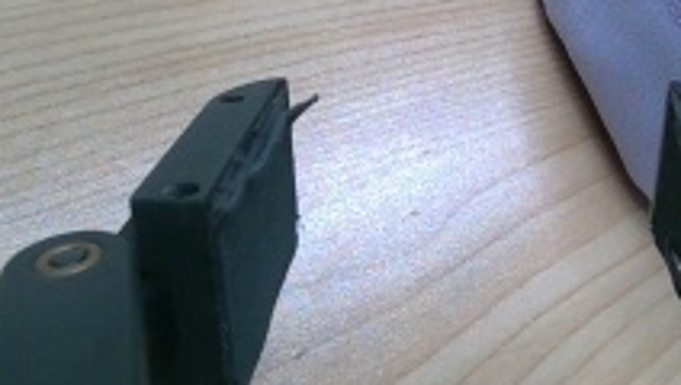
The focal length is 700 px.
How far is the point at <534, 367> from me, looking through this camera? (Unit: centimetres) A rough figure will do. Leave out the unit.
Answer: 14
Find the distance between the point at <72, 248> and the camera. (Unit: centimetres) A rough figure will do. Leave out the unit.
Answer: 8
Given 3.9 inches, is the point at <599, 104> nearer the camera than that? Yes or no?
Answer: no
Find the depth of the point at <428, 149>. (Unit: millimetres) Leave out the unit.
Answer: 160
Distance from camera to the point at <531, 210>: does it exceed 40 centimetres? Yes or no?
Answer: no
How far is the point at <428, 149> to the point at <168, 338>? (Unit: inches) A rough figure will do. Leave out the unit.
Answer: 4
